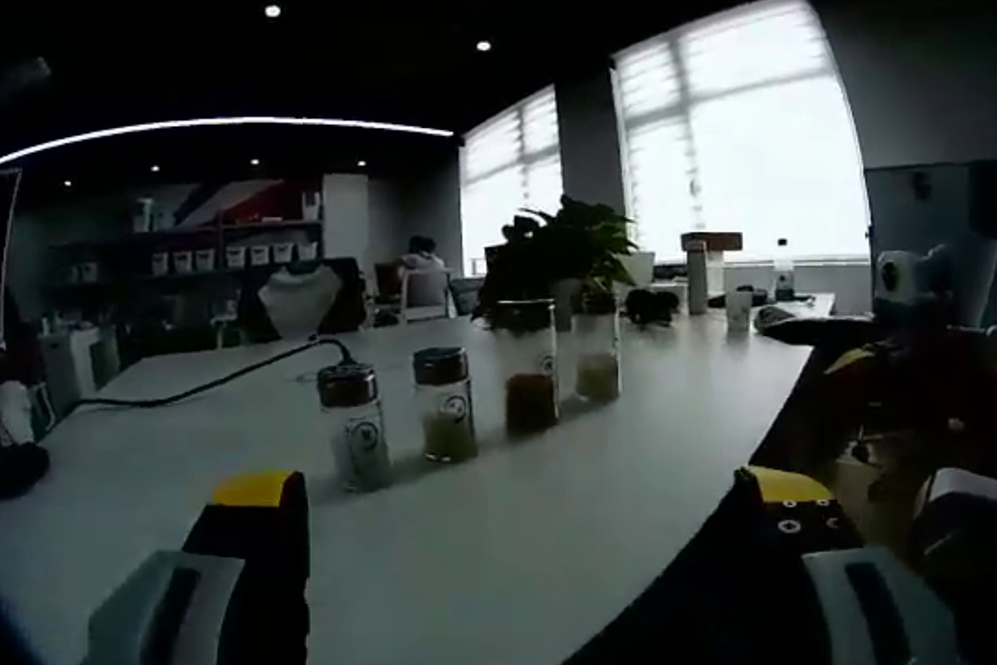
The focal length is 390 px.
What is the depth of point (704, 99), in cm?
215.2
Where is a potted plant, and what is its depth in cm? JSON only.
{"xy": [561, 251], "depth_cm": 105.6}
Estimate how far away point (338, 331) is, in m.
1.180
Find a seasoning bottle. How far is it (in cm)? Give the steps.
Position in the image: (442, 366)
Endpoints: (419, 407), (471, 401)
Apparent size = √((471 − 419)² + (407 − 401)²) = 52 px
True size ≈ 4.2 cm
Depth = focal length × true size ÷ apparent size = 390 × 4.2 ÷ 52 = 31.5 cm
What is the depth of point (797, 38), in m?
1.528
